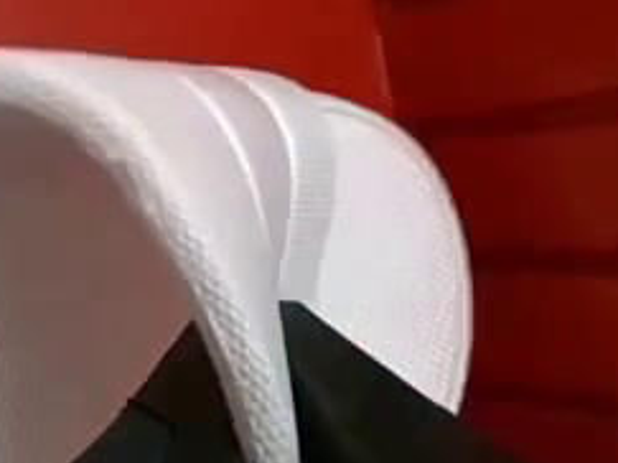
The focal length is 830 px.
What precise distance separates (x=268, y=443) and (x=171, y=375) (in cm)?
1.2

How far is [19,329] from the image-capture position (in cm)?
10.9

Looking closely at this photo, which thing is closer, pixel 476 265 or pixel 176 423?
pixel 176 423

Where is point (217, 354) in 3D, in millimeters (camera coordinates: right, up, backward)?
(-9, -12, -80)

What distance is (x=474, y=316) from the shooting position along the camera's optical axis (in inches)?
8.63

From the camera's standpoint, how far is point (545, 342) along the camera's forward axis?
0.208 metres

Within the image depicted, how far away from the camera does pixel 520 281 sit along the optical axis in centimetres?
20.8

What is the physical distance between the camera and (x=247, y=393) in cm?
7.6

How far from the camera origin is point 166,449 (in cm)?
6.5

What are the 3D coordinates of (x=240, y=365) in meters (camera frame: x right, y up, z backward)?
(-0.007, -0.012, -0.077)

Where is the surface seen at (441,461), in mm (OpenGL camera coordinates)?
(10, -18, -67)

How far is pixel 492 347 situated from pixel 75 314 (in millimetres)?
134

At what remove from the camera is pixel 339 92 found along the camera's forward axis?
21.1cm

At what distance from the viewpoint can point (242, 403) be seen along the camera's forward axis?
0.244 feet

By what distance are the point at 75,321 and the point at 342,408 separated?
48 mm

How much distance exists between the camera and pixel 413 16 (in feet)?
0.696

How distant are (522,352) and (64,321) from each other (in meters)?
0.134

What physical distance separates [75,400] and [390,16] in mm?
143

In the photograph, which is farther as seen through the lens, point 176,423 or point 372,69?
point 372,69

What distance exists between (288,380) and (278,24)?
0.431 feet
